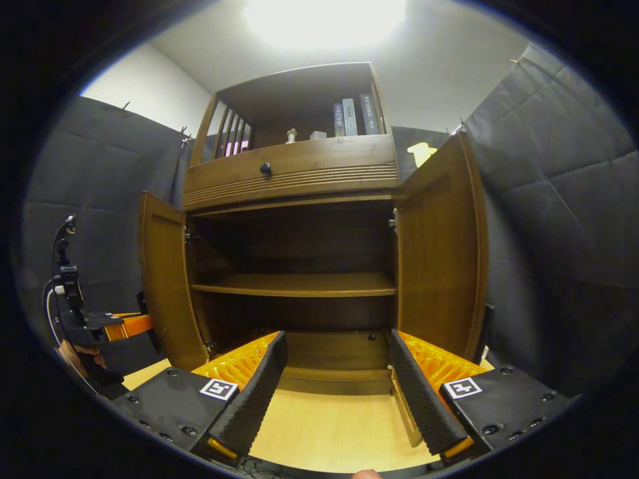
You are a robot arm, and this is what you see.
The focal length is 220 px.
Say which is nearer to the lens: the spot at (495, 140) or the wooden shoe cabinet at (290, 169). the wooden shoe cabinet at (290, 169)
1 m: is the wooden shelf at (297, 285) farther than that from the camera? no
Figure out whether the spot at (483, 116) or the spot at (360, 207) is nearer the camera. the spot at (360, 207)
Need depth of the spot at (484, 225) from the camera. 0.129 m
